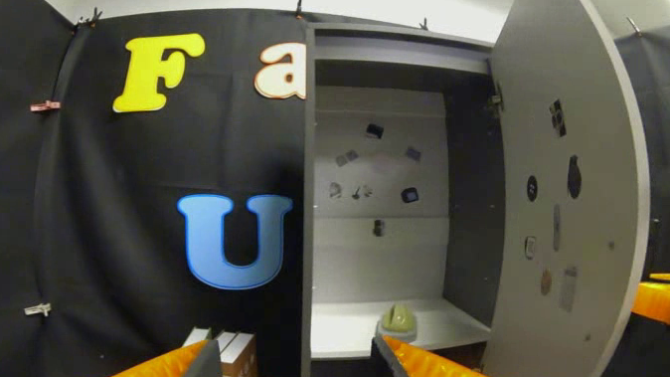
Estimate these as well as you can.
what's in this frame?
An open grey cabinet with small stickers or magnets inside and on its door, a yellowish-green object on its bottom shelf, and big colourful letters on a black cloth backdrop, with orange gripper parts at the bottom edge.
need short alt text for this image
Open grey cabinet in front of a black backdrop with large coloured letters.
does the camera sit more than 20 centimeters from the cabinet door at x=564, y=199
yes
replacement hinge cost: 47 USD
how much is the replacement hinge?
47 USD
